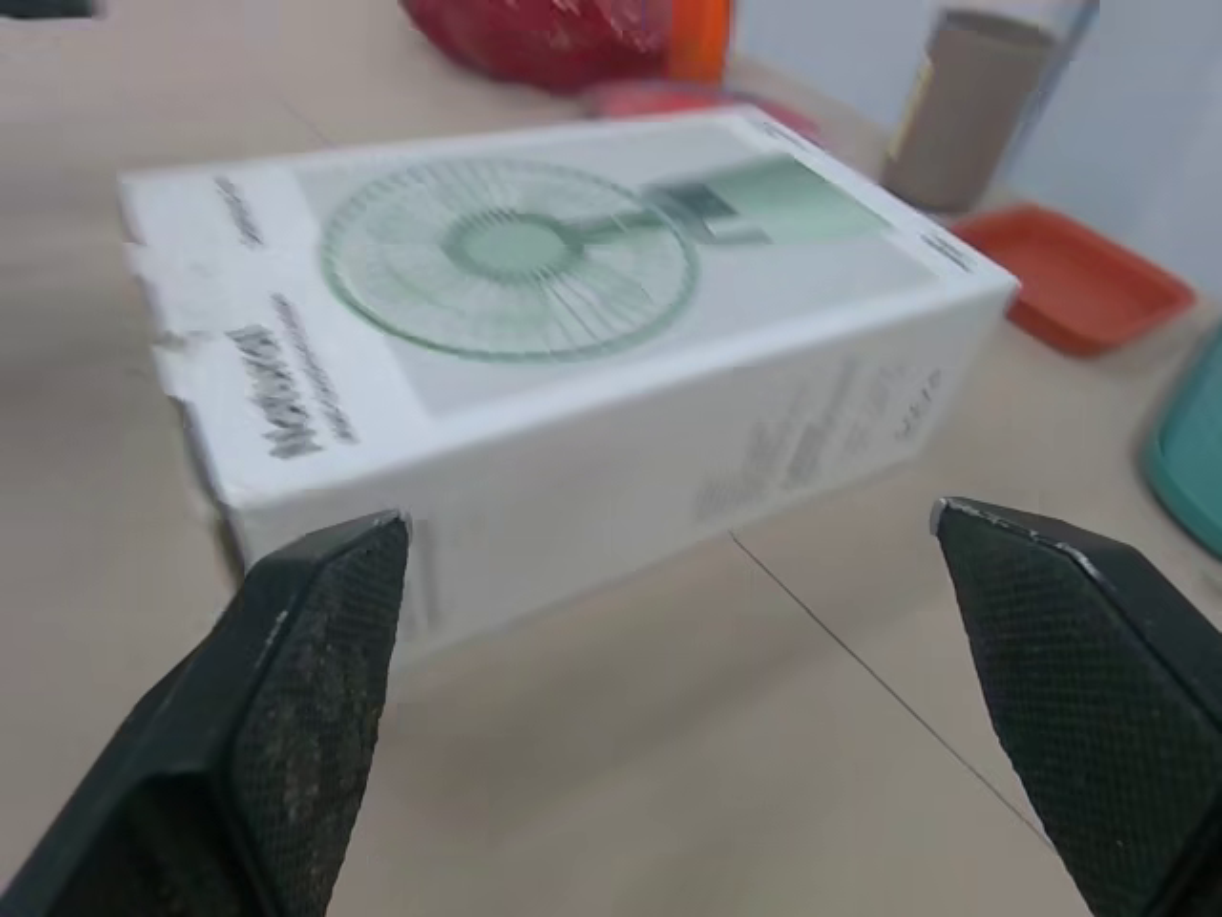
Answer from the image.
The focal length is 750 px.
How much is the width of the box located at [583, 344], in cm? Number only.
16.0
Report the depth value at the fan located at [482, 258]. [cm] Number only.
20.4
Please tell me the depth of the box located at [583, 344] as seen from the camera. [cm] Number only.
18.4
